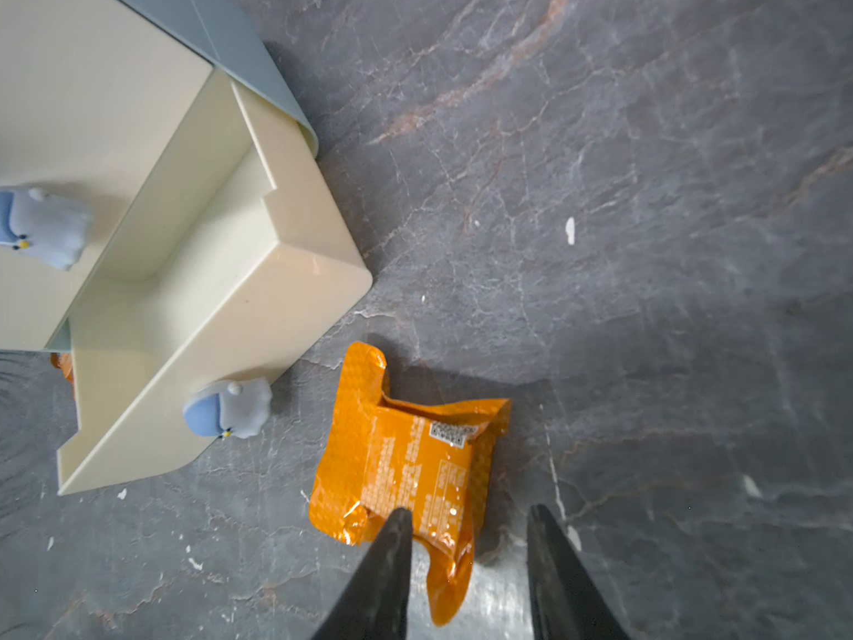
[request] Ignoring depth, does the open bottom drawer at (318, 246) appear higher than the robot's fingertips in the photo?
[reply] Yep.
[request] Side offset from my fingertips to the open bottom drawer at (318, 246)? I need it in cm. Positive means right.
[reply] -5.7
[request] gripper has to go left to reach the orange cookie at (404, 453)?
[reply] Yep.
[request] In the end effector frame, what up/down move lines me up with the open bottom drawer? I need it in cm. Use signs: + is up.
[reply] 4.5
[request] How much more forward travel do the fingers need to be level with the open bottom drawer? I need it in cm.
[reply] 6.9
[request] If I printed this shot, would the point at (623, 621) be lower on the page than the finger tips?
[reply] Yep.
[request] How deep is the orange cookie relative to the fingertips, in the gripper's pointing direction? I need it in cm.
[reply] 2.8
